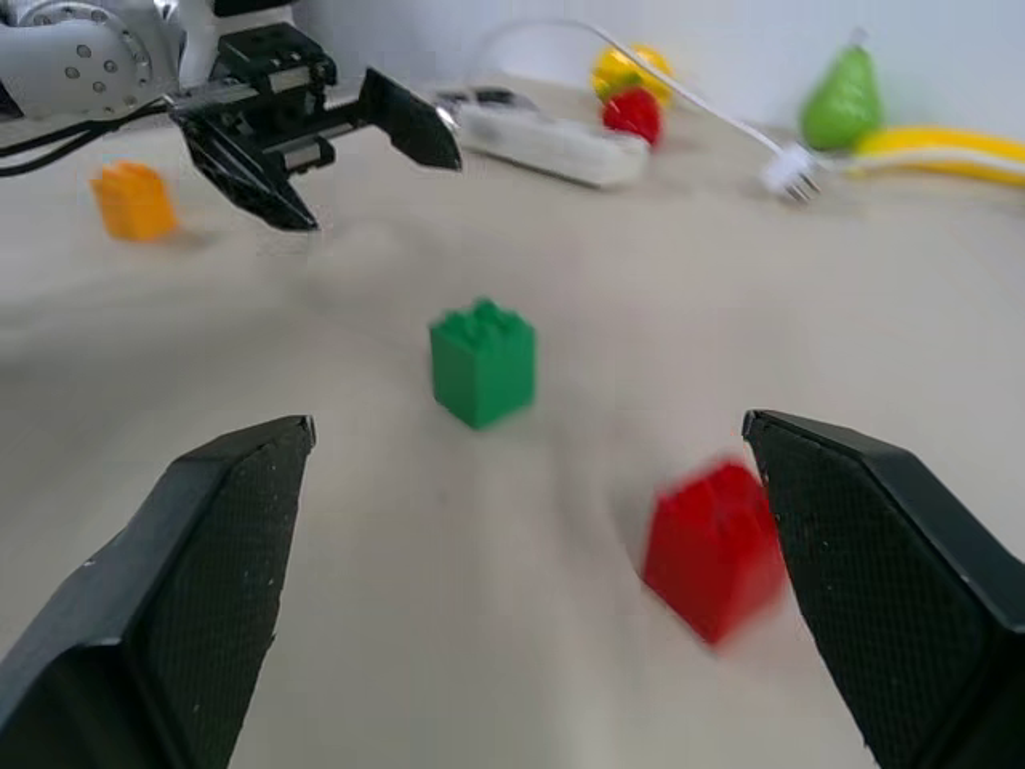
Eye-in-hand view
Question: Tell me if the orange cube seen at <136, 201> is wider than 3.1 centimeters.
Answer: yes

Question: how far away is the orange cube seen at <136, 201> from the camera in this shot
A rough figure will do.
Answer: The depth is 41 centimeters.

